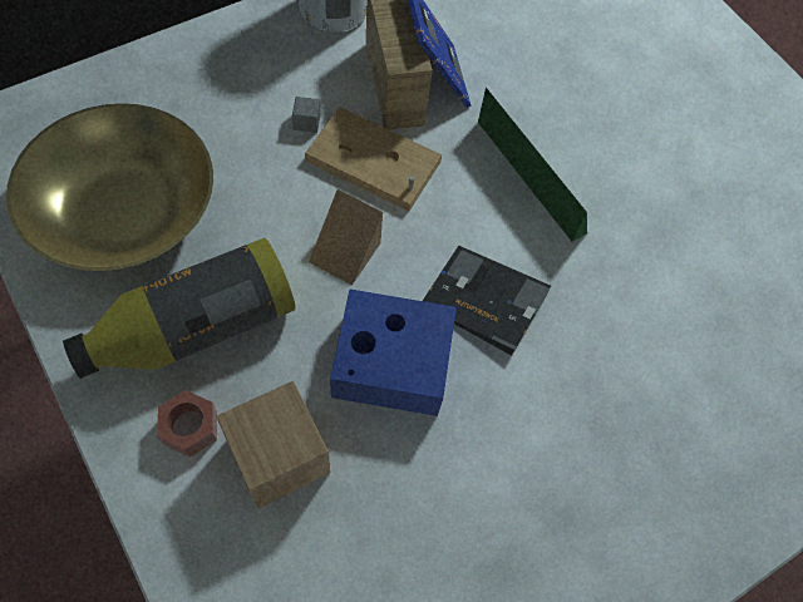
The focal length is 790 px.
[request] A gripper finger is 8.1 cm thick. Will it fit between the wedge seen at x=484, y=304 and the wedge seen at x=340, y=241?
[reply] No
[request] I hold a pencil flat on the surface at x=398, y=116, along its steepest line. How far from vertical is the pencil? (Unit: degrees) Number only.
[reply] 0
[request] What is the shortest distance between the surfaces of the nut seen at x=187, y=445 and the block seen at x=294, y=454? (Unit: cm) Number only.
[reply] 0.7
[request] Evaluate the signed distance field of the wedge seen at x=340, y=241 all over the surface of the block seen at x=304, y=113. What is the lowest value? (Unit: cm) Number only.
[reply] 9.3
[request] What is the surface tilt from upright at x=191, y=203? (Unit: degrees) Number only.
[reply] 48
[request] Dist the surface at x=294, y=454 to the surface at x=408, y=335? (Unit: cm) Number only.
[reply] 12.3
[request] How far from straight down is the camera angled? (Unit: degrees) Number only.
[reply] 26
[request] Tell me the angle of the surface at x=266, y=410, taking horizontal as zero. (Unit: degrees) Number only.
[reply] 0
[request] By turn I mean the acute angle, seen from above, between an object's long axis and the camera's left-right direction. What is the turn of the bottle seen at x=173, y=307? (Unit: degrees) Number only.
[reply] 27
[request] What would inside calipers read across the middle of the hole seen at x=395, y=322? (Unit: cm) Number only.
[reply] 1.5
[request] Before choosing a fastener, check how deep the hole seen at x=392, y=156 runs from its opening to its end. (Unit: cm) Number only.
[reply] 0.5
